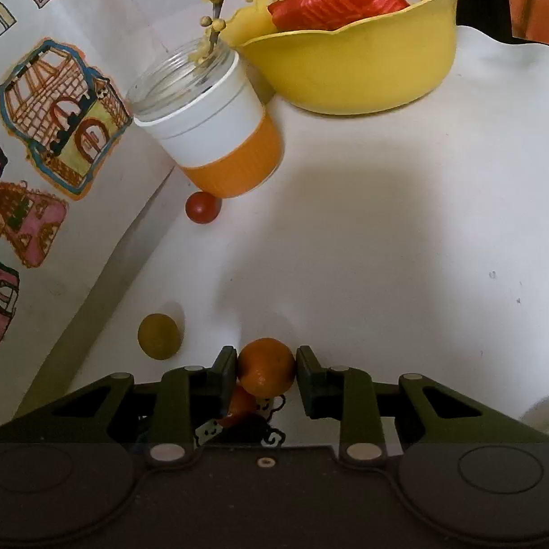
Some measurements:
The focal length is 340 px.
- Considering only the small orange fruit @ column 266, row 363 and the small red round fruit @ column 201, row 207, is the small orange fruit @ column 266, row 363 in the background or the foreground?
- the foreground
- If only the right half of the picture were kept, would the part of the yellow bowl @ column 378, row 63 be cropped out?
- no
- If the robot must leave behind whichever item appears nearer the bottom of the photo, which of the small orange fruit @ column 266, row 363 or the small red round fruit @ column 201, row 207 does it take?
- the small red round fruit
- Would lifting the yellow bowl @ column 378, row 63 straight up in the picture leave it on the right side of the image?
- yes
